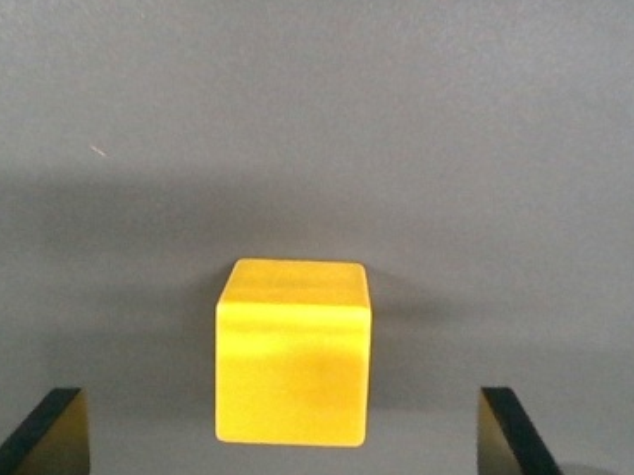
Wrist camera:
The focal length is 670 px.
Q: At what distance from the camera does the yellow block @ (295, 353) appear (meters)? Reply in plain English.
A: The camera is separated from the yellow block @ (295, 353) by 0.212 m.
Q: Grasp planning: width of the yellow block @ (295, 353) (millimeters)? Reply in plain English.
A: The true width of the yellow block @ (295, 353) is 50 mm.
